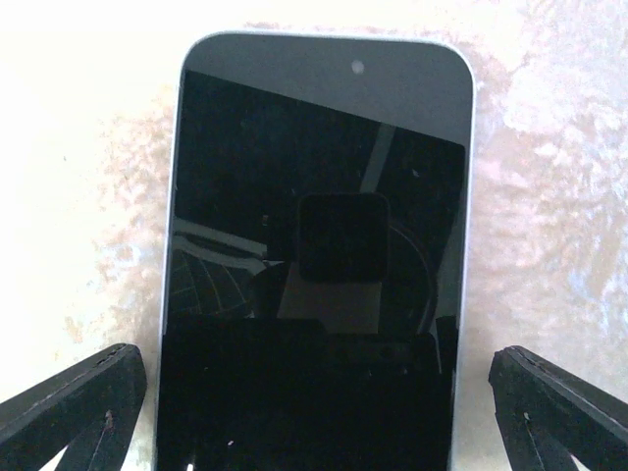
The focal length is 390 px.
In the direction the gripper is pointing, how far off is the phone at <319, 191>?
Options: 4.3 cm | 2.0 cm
2.0 cm
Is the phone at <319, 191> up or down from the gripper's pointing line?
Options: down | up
up
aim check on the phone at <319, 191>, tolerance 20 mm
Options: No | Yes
No
